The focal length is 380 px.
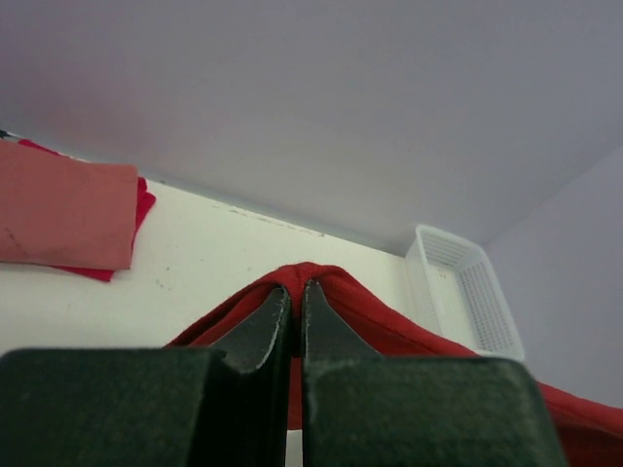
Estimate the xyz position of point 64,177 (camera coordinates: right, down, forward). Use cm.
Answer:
(-43.6, -10.2, 64.7)

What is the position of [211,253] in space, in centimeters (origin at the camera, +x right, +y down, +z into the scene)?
(-21.7, 3.4, 77.5)

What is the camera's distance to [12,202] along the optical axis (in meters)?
0.58

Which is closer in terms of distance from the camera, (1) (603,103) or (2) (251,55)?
(2) (251,55)

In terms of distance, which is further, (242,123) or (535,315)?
(535,315)

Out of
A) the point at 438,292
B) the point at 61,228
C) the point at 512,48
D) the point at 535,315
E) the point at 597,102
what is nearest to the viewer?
the point at 61,228

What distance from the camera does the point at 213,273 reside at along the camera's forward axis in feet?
2.46

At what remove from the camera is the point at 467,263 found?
3.666 feet

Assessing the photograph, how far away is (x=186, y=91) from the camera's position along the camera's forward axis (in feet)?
2.22

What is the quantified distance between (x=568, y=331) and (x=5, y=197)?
3.669 ft

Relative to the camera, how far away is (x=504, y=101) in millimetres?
737

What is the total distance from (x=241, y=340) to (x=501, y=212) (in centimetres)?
104.8

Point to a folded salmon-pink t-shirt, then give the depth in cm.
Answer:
(58,214), 60.5 cm

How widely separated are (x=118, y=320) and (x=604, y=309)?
95.6 centimetres

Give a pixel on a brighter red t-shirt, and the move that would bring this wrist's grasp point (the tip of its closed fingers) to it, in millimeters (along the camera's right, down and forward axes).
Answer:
[144,204], offset (-332, -87, 594)

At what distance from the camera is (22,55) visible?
607 mm

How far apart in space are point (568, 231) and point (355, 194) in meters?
0.52

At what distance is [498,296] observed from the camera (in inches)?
39.73

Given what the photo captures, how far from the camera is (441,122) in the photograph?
0.76 m
